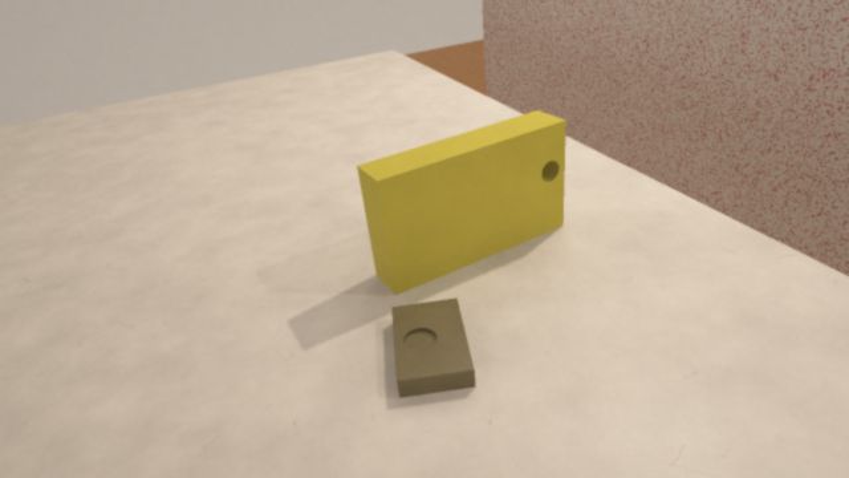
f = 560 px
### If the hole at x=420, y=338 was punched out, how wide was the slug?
26mm.

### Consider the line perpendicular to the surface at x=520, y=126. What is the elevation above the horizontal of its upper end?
89 degrees.

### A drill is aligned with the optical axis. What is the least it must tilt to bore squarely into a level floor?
60 degrees.

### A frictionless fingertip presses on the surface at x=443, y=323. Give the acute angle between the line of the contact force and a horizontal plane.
90 degrees.

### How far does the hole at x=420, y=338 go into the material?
4mm.

